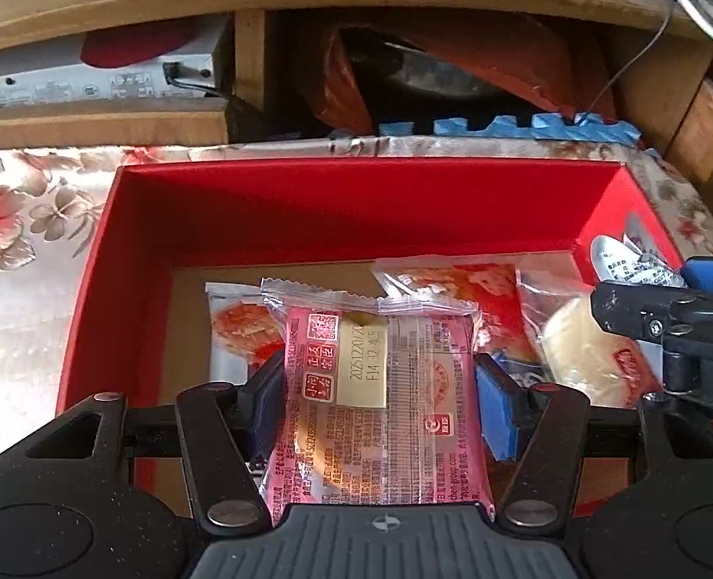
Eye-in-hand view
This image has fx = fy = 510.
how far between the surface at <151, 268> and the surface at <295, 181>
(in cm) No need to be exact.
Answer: around 9 centimeters
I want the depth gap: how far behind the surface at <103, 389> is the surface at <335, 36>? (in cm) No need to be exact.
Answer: around 16 centimeters
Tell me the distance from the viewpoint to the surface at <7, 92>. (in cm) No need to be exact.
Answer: around 30 centimeters
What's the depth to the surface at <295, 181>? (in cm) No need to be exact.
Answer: around 25 centimeters
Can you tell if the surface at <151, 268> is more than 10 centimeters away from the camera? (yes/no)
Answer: yes
